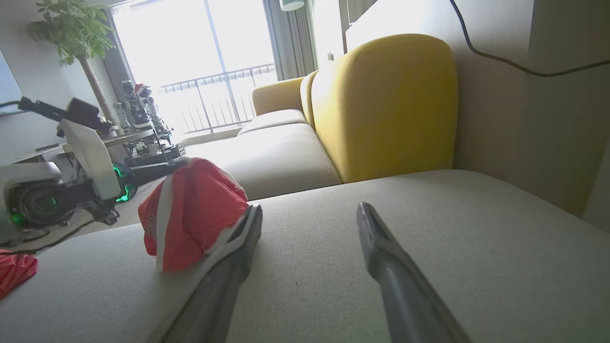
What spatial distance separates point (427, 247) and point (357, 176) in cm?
41.0

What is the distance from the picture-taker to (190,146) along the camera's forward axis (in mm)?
3807

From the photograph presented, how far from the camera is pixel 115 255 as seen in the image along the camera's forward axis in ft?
1.389

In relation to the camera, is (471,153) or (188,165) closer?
(188,165)

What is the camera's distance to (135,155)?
2895 millimetres

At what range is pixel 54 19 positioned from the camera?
2354mm

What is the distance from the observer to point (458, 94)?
609 millimetres

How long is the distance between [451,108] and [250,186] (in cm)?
60.2

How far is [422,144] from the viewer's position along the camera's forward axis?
0.639 metres

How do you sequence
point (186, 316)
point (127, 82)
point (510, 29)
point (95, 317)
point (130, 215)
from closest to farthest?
point (186, 316)
point (95, 317)
point (510, 29)
point (130, 215)
point (127, 82)

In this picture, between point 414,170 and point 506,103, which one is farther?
point 414,170

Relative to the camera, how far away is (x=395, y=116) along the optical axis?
61.3cm

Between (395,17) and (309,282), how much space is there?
106.0 centimetres

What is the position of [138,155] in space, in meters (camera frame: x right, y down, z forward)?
(-2.093, -0.449, 2.913)

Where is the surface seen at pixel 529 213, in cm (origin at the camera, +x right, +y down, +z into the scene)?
(33.6, 3.4, 34.0)

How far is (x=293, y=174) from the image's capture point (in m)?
0.750

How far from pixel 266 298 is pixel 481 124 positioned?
2.043 ft

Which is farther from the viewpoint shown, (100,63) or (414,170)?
(100,63)

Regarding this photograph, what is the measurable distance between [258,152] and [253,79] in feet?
10.921

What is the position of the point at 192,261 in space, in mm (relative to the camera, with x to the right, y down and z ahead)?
(-167, 105, 347)

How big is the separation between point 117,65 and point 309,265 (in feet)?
14.840

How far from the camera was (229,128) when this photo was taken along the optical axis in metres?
3.985

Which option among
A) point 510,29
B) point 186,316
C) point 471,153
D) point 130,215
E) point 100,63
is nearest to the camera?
point 186,316
